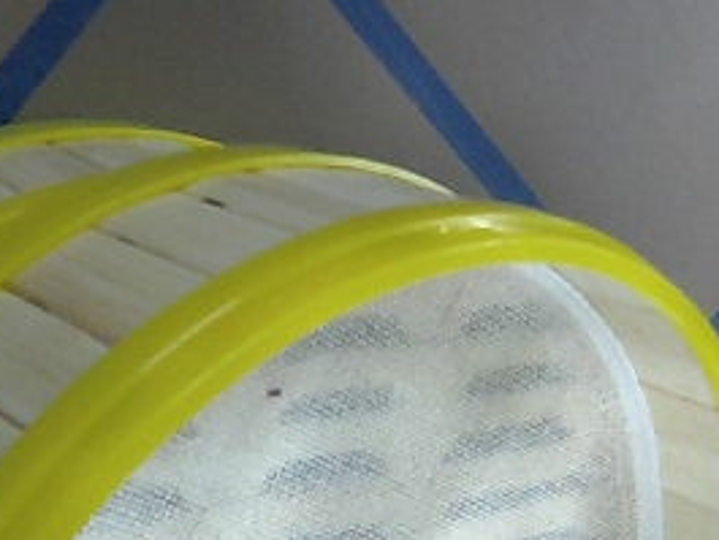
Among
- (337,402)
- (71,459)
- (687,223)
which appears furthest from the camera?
(687,223)

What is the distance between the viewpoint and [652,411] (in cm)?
28.3

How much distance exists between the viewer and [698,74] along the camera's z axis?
1.299 feet

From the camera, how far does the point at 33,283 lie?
195mm

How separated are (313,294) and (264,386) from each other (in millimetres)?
46

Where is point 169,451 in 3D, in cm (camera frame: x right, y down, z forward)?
(-3.3, 3.2, 21.5)

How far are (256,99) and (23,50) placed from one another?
0.200 feet

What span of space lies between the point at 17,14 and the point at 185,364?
12.9 cm

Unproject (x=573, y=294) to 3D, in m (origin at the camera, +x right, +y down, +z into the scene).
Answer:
(0.042, 0.005, 0.252)

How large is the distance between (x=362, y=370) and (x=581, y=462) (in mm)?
77

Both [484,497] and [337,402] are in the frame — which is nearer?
[337,402]

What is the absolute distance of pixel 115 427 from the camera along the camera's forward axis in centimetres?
16.5

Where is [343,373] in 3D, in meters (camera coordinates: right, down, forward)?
(-0.003, 0.019, 0.236)

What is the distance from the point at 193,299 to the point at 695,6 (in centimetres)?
25.3

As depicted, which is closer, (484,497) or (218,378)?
(218,378)

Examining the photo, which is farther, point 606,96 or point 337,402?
point 606,96

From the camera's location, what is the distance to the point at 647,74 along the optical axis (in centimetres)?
38.3

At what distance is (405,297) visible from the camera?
0.236 meters

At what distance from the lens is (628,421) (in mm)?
289

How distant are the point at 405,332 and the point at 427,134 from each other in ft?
0.367

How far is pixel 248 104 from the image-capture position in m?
0.308

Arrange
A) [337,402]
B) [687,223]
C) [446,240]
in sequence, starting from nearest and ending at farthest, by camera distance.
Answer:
[446,240] < [337,402] < [687,223]

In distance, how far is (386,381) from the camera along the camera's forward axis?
0.243 m
